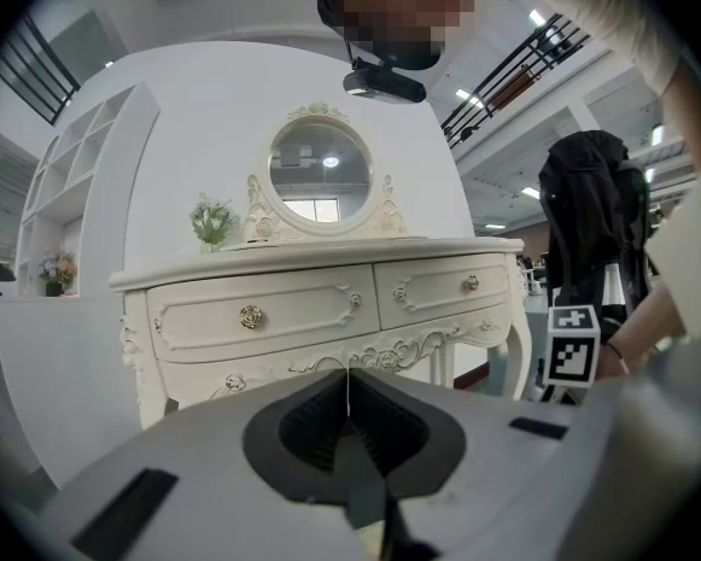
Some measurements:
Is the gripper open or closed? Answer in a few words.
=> It looks closed.
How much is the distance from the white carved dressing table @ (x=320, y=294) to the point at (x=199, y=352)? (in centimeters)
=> 20.8 cm
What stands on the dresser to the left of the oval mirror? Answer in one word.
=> Plant
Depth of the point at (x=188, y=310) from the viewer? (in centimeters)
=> 21.2 cm
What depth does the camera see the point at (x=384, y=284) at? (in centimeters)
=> 32.4 cm
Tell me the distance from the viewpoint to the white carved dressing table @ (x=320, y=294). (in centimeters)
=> 28.7 cm
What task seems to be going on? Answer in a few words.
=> Probably opening a drawer
